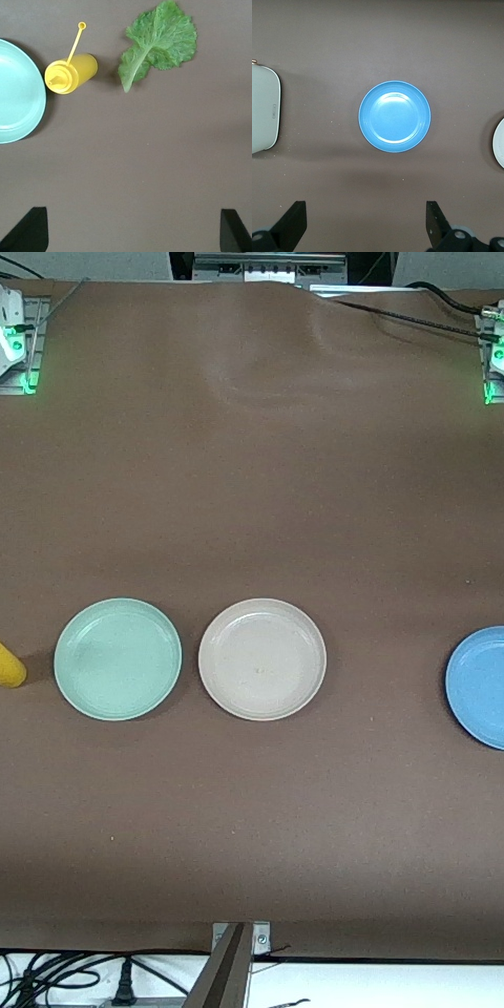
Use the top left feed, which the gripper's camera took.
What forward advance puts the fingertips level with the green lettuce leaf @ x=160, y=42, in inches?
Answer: About 14.4 inches along the axis.
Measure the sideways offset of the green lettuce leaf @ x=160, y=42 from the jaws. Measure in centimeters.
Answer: Close to 2.1 centimeters to the right.
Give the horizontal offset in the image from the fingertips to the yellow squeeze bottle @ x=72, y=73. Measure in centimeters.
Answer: 10.3 centimeters to the left or so.
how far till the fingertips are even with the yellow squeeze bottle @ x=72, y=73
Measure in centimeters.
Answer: It's 25.3 centimeters.
